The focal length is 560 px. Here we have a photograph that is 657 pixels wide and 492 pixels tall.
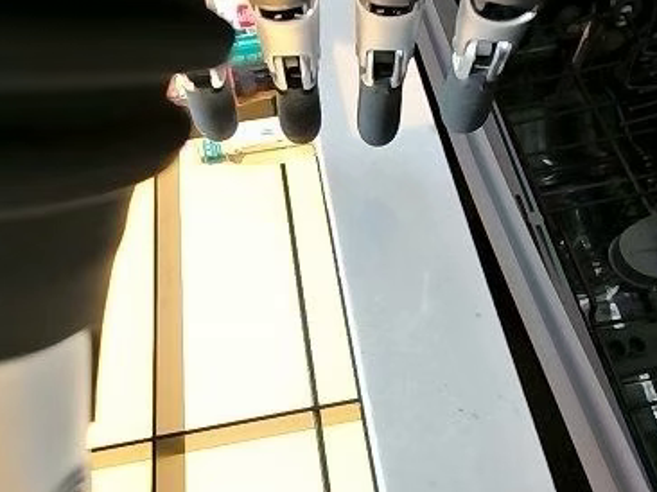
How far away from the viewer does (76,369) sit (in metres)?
0.07

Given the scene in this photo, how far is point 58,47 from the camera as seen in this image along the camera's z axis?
53 mm

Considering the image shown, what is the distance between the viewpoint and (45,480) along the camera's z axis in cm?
7.3

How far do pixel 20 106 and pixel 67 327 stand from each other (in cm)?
2.6

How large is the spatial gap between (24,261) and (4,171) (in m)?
0.01

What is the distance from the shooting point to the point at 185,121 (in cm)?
6.9

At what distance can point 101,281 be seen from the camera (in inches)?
2.72

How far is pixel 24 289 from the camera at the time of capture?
6.0 cm

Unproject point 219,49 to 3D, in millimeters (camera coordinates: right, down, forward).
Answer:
(-13, -24, 70)

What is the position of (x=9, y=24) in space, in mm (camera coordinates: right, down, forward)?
(-28, -19, 50)

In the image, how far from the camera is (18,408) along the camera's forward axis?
0.07 metres

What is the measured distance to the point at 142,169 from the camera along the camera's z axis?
6.5 cm

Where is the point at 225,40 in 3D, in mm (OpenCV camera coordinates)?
(-13, -25, 70)

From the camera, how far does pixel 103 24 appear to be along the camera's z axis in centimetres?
5.6
